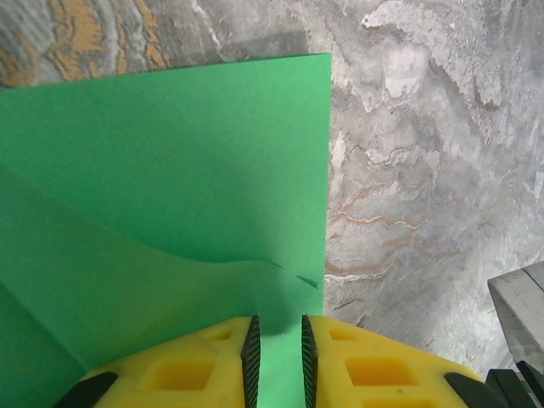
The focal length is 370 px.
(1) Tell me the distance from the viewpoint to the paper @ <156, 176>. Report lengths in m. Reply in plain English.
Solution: From the lens, the paper @ <156, 176> is about 0.06 m away.
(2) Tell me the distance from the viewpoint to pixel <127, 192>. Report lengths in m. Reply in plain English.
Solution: From the lens, pixel <127, 192> is about 0.06 m away.
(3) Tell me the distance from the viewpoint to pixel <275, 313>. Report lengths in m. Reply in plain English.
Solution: From the lens, pixel <275, 313> is about 0.10 m away.
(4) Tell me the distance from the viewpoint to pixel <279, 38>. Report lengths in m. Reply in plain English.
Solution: From the lens, pixel <279, 38> is about 0.08 m away.
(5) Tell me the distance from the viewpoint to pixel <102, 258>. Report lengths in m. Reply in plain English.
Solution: From the lens, pixel <102, 258> is about 0.06 m away.
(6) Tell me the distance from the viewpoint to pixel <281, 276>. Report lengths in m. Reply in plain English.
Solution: From the lens, pixel <281, 276> is about 0.09 m away.
